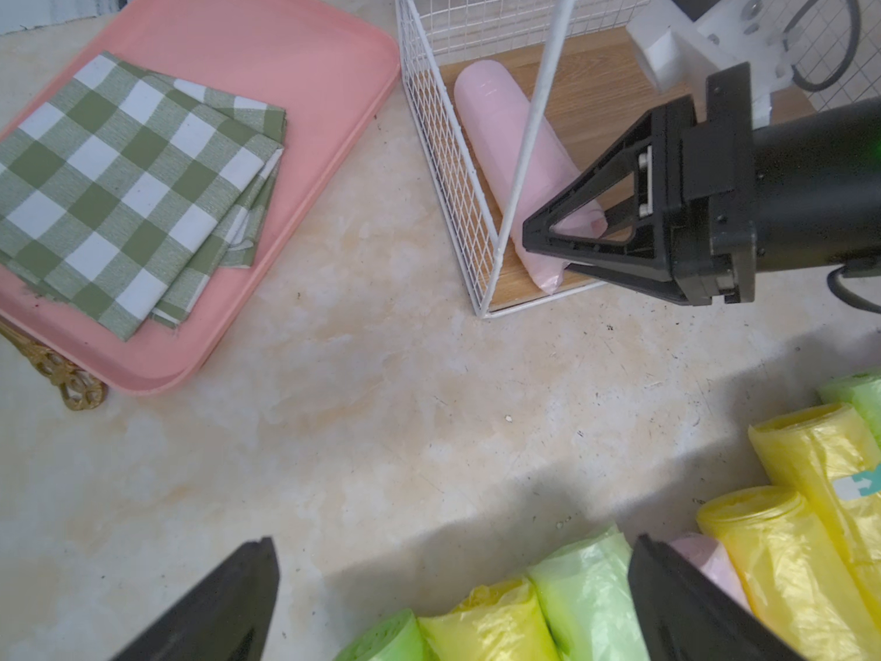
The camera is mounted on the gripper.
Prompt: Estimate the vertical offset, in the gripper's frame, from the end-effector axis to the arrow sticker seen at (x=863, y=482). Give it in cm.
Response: Down 5.9 cm

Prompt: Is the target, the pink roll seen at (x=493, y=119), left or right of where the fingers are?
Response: Right

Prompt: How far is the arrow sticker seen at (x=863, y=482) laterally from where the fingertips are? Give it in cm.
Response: Right 20.5 cm

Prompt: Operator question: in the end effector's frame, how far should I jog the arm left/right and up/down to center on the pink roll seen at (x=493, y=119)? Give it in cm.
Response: Right 3.3 cm, up 8.8 cm

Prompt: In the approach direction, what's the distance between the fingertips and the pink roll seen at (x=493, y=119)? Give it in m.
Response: 0.224 m

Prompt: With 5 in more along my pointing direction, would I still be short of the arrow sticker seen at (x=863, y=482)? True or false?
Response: False

